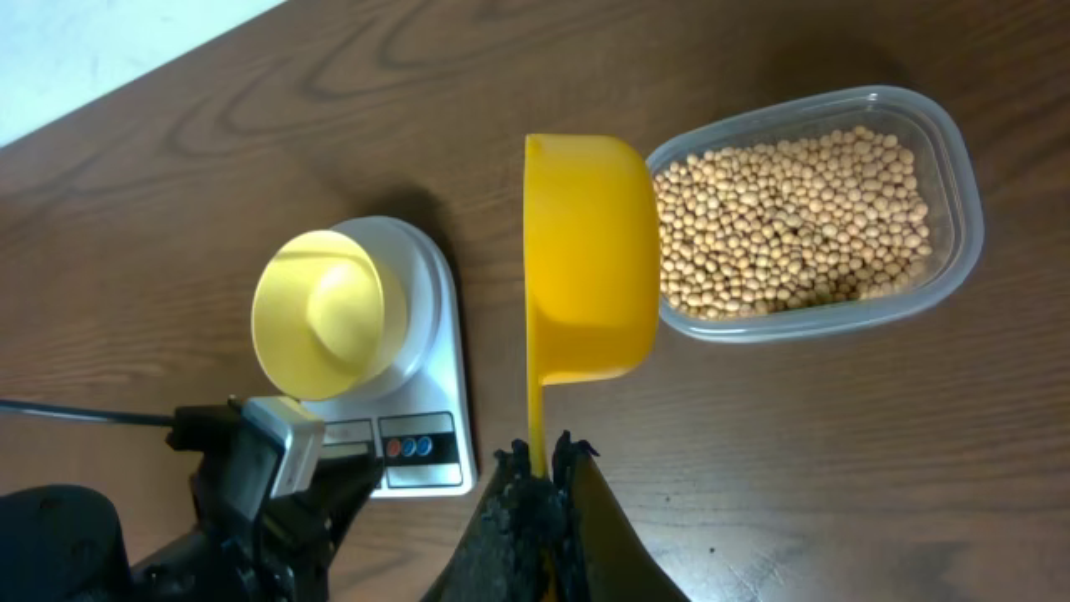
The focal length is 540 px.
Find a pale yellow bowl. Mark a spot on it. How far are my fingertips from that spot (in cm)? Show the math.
Where the fingertips would meet: at (528, 497), depth ≈ 9.5 cm
Pale yellow bowl: at (328, 300), depth ≈ 42.5 cm
Forward = object depth − fingertip depth = 42.5 − 9.5 = 33.0 cm
Right of the fingertips ≈ -15.8 cm
Down from the fingertips ≈ -3.3 cm
Straight-line distance = √(forward² + right² + down²) = √(33.0² + (-15.8)² + (-3.3)²) = 36.7 cm
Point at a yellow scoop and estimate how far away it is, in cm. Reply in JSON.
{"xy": [592, 260], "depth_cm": 10.3}
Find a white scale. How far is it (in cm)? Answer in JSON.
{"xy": [398, 418], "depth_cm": 41.3}
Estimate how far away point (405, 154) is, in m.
0.461
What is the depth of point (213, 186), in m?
0.551
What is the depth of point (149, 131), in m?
0.599
